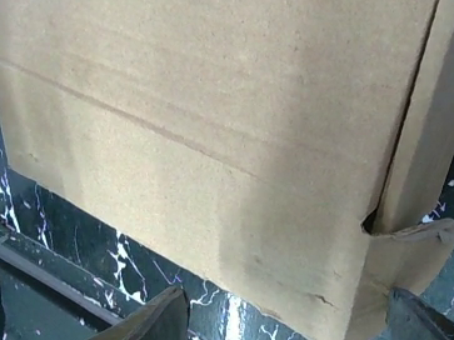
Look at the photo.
Along the gripper's pointing direction, the box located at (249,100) lies ahead of the fingertips by 3.6 centimetres.
Measured against the claw, the box lies left.
